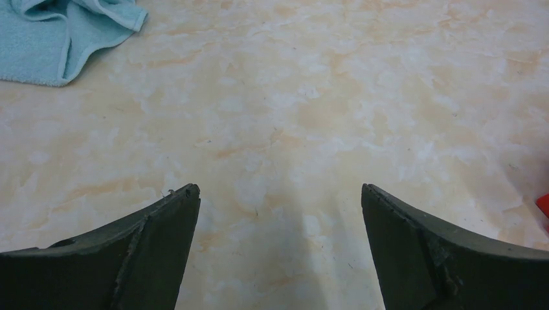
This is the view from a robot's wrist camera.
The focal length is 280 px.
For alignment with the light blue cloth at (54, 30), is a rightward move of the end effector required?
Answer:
No
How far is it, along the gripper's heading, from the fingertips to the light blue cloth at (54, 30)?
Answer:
8.5 in
